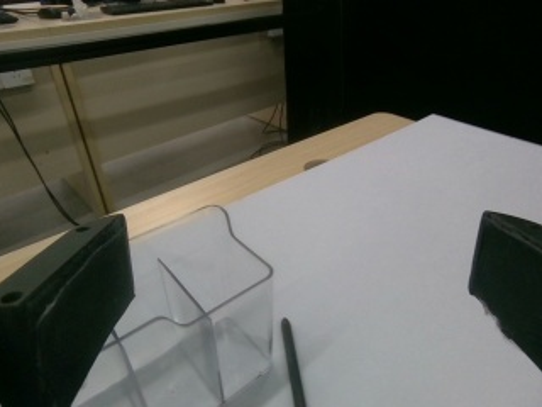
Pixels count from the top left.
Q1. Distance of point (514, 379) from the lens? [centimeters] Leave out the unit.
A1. 23.7

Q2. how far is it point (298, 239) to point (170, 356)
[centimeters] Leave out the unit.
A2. 20.3

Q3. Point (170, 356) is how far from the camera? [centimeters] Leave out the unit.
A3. 17.0

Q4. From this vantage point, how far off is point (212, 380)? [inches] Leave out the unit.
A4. 7.9

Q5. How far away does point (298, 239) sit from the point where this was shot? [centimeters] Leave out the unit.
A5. 35.5

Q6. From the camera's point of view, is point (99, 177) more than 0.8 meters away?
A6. yes

